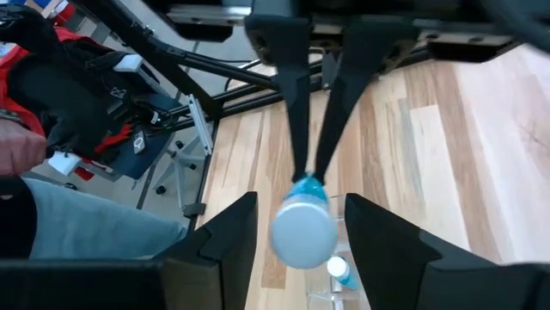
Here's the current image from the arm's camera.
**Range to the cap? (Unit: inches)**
3.4 inches

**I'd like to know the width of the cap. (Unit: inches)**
0.8 inches

